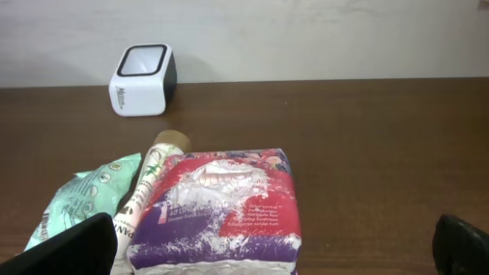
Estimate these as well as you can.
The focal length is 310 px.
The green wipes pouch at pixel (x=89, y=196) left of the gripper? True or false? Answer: True.
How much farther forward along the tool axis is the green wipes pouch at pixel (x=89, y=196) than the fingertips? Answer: Around 16.3 centimeters forward.
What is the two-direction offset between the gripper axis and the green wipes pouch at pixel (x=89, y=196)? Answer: You'd move 17.1 centimeters left and 11.9 centimeters down.
